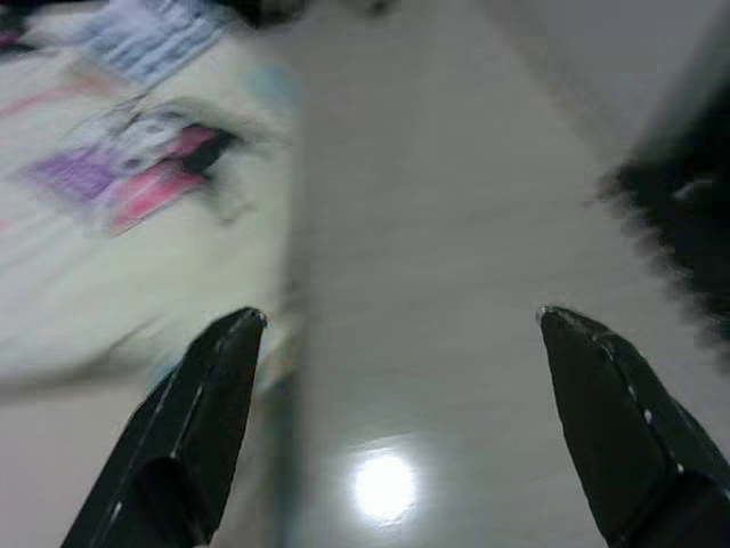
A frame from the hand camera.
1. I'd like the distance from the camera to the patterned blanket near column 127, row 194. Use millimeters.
It's 441 mm away.
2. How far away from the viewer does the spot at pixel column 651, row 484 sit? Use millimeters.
Close to 70 mm.
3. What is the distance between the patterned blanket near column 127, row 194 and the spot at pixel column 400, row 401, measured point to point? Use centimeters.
It comes to 57.8 cm.
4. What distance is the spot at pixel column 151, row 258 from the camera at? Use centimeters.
It's roughly 39.1 cm from the lens.
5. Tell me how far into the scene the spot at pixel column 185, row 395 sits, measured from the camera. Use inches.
I'd estimate 3.0 in.
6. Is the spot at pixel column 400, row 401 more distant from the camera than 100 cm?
No.
